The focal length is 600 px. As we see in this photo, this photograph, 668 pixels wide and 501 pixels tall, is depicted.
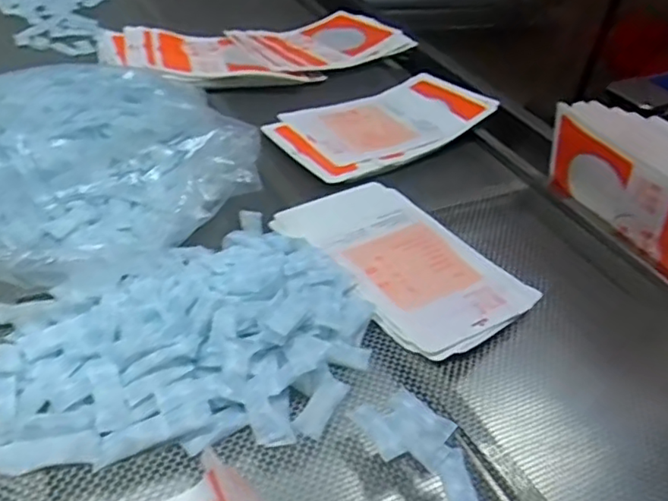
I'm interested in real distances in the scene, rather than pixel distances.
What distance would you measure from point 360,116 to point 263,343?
0.639m

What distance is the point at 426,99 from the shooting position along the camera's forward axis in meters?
1.162

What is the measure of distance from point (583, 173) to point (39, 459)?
80.6cm

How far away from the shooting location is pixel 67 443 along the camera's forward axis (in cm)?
53.1

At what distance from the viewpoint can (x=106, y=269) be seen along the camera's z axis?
718 millimetres

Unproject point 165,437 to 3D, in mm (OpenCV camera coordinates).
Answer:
(-154, 171, 550)

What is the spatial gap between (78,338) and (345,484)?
299 mm

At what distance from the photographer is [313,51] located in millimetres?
1364

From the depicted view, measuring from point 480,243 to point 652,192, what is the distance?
11.69 inches

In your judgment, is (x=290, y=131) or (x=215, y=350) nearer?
(x=215, y=350)

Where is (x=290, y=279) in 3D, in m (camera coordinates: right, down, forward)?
(-0.051, 0.034, 0.697)

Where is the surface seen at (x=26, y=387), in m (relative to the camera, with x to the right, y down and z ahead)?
(-0.291, 0.129, 0.569)

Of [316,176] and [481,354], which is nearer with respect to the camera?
[481,354]

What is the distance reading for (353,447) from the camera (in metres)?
0.577

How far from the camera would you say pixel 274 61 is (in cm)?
125.0

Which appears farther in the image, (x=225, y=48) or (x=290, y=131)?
(x=225, y=48)

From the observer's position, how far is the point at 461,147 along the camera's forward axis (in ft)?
3.811

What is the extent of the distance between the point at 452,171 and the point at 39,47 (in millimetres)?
874

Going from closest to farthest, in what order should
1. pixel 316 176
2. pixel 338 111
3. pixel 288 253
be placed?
pixel 288 253 < pixel 316 176 < pixel 338 111

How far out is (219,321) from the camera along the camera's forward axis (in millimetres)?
636

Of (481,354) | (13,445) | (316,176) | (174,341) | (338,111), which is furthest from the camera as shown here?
(338,111)

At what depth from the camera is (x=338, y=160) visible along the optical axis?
1002mm

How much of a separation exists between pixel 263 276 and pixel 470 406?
0.877ft
